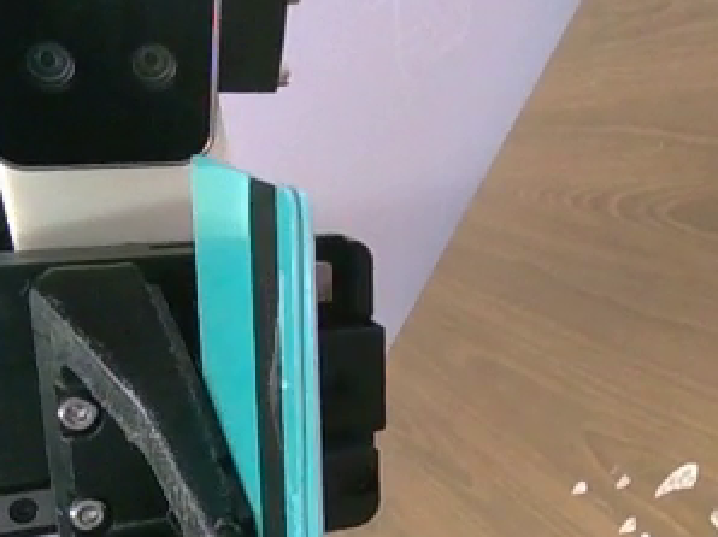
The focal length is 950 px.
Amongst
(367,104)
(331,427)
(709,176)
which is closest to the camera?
(331,427)

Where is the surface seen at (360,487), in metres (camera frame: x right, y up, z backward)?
(0.000, -0.051, -0.217)

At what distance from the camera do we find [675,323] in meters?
0.501

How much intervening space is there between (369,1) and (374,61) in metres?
0.050

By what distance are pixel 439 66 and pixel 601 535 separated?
20.36 inches

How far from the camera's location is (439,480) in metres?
0.639

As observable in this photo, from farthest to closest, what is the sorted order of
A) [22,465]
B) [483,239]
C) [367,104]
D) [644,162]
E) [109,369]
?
[367,104] > [483,239] > [644,162] > [22,465] > [109,369]

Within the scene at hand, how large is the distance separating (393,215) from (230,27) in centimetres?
68.6

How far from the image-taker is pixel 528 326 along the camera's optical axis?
0.638m

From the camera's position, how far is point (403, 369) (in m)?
0.786

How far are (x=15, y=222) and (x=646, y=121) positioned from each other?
1.705ft

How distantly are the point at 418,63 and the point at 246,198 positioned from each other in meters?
0.768

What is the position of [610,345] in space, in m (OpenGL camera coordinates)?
(0.148, -0.045, -0.543)

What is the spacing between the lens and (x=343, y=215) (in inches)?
33.88

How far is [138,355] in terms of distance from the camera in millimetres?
161

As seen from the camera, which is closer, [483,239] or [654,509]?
[654,509]

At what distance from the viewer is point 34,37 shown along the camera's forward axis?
0.566 feet

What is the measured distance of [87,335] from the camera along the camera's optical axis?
16.4cm

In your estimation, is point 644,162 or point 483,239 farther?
point 483,239

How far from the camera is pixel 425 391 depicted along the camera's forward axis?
728 mm

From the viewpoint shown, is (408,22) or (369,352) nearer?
(369,352)

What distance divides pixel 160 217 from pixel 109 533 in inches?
2.55

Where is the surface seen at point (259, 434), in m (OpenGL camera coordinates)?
(-0.013, -0.022, -0.125)
